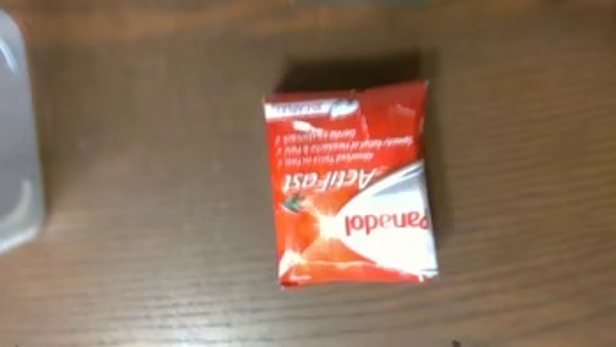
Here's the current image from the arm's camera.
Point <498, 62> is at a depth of 0.267 m.
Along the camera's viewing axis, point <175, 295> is 0.288 m out.
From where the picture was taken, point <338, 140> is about 0.241 m away.
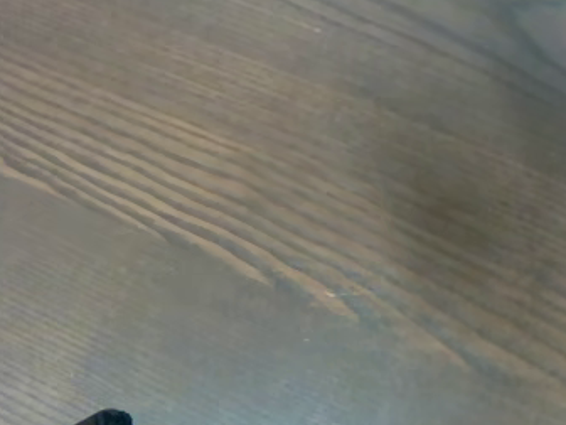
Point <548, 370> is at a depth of 0.304 m.
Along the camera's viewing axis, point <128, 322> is 0.358 m out.
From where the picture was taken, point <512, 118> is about 0.356 m away.
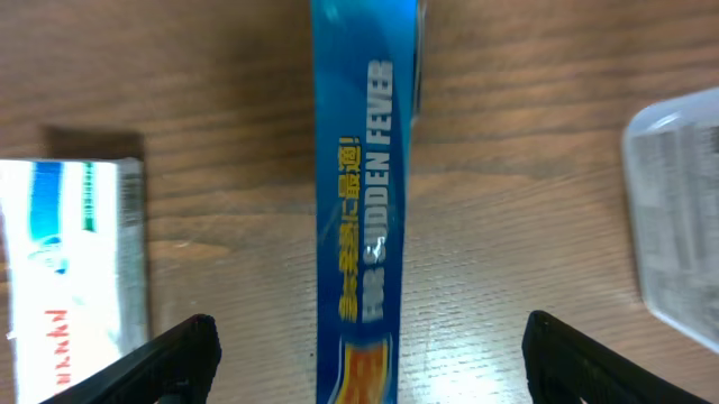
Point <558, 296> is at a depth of 0.191 m.
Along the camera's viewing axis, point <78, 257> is 0.160 m out.
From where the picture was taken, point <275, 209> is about 0.188 m away.
